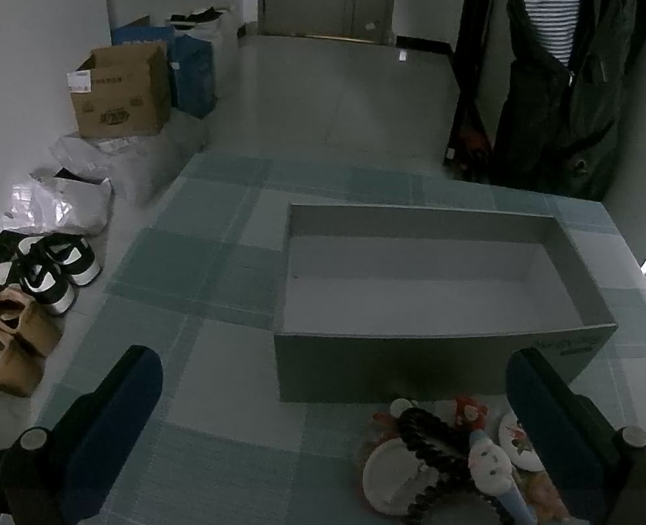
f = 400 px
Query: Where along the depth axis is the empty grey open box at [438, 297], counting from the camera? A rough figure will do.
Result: Approx. 262 millimetres
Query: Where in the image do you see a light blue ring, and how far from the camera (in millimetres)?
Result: Not in frame
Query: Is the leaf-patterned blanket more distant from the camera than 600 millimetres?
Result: Not in frame
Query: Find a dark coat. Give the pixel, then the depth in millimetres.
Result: [567, 88], 425 millimetres
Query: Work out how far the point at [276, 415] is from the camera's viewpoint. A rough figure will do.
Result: Approx. 200 millimetres
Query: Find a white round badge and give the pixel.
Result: [391, 474]
